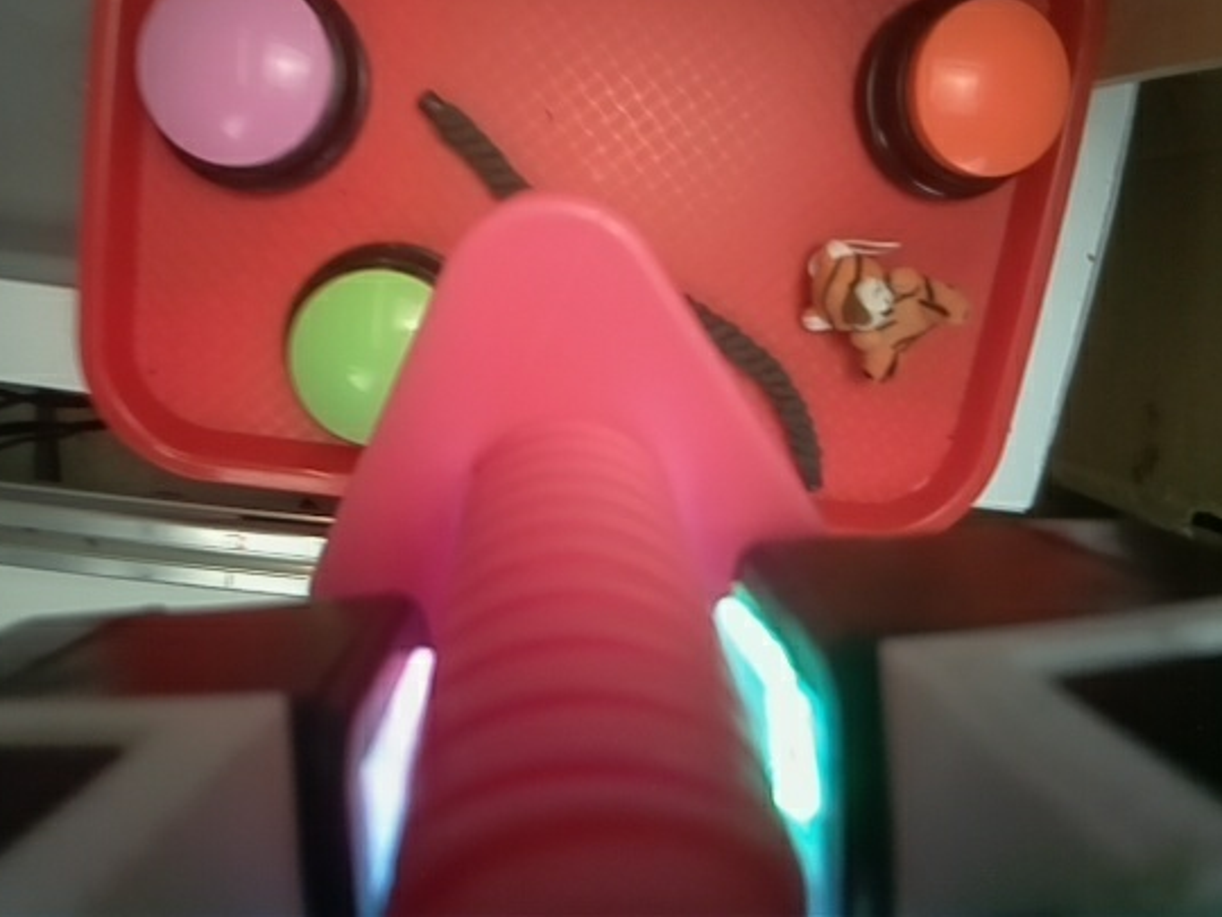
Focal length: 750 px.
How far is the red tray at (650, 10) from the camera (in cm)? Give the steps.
Real size: about 41.4 cm
Opposite edges: (89, 124), (1064, 195)
Size in the image = sqrt((1064 - 89)^2 + (195 - 124)^2) = 978 px
Depth = focal length * real size / size in the image = 750 * 41.4 / 978 = 31.7 cm
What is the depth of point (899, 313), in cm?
31.1
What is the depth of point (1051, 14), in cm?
31.8
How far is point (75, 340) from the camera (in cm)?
31.2
